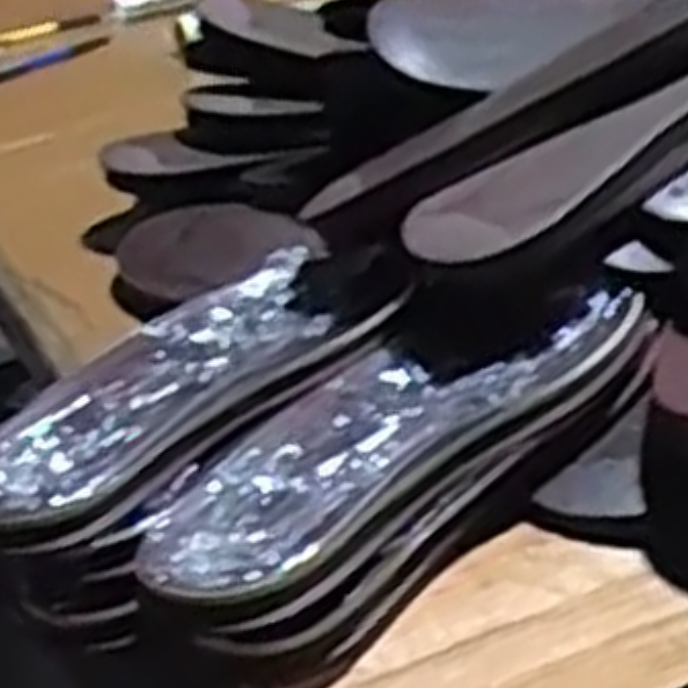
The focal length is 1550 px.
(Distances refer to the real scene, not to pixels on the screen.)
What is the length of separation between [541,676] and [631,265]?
8.31 inches

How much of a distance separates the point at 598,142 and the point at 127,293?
36.0 centimetres

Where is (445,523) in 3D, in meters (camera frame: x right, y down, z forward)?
(0.041, 0.072, 0.629)

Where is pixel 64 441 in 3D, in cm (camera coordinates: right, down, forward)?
(-11.7, 4.1, 65.0)

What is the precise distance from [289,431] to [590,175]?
0.575ft

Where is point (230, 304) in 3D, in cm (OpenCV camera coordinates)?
(-5.6, -2.0, 76.2)

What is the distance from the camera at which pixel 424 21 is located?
0.812 m

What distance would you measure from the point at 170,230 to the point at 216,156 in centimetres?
9.3

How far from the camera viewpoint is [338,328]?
2.384 ft

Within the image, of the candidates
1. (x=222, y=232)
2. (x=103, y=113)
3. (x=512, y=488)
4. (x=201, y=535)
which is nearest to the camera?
(x=201, y=535)

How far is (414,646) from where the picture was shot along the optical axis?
1.993ft

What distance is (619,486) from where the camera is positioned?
25.71 inches

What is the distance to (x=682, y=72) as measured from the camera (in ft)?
2.378

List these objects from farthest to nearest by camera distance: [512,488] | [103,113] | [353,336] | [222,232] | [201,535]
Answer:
[103,113], [222,232], [353,336], [512,488], [201,535]

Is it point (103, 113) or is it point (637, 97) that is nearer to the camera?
point (637, 97)

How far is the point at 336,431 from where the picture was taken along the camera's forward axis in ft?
2.123

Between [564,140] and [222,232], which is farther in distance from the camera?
[222,232]

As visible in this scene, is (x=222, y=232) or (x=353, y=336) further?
(x=222, y=232)

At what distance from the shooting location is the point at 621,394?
0.683 metres

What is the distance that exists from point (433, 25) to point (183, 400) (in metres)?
0.263

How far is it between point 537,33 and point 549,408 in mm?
244

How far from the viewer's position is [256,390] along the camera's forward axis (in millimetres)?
683

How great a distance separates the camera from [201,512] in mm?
612
